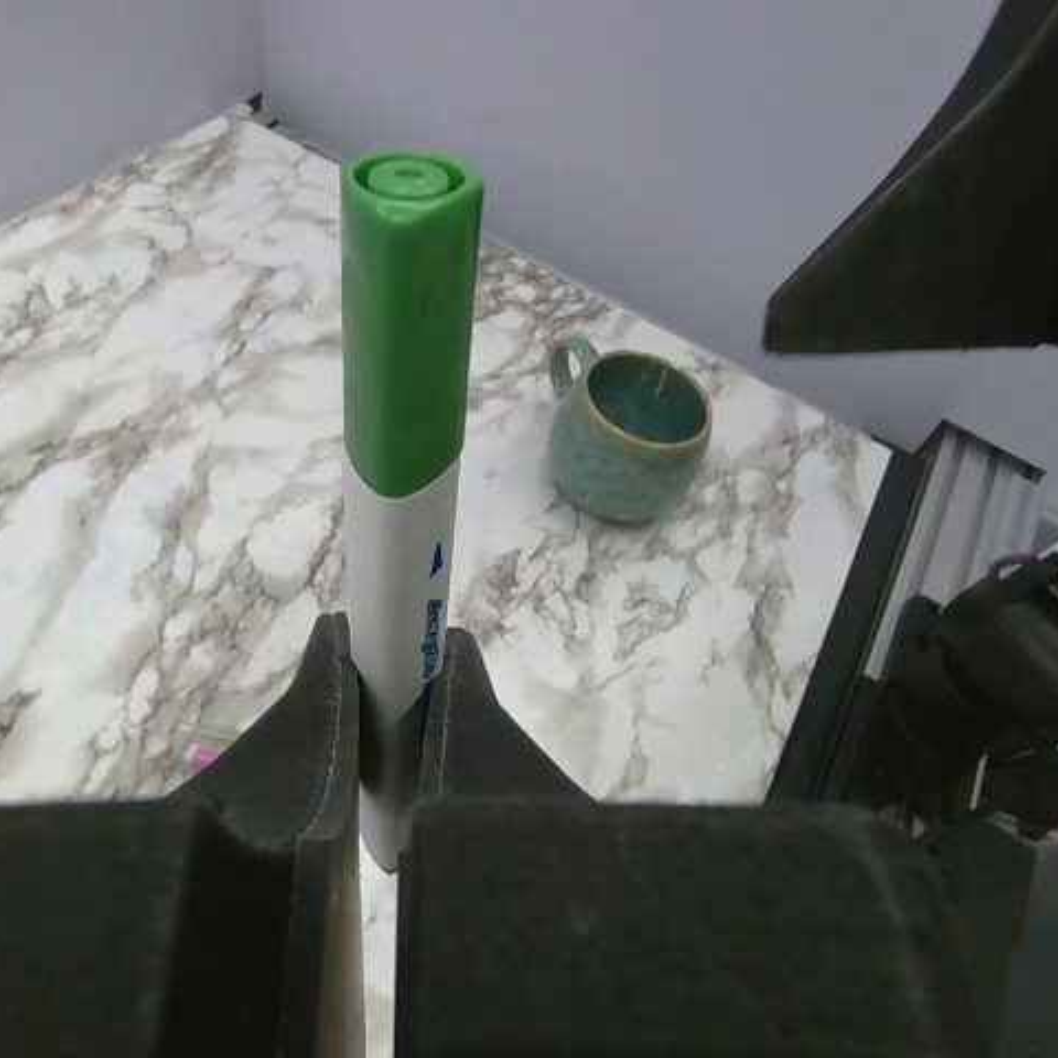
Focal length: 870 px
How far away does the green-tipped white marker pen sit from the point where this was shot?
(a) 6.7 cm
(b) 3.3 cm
(a) 6.7 cm
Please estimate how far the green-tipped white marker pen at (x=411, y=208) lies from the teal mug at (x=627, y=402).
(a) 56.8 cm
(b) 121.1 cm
(a) 56.8 cm
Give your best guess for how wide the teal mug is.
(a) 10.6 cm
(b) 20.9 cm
(a) 10.6 cm
